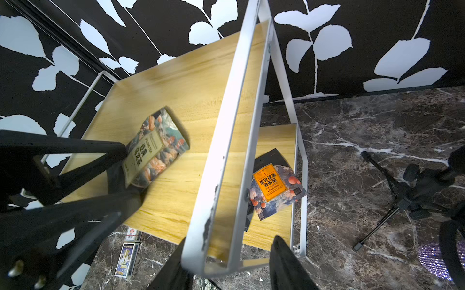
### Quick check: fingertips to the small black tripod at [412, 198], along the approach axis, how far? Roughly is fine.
Around 5 inches

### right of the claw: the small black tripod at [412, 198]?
Yes

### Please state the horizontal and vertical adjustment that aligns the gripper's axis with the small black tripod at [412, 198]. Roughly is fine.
11 inches right; 3 inches down

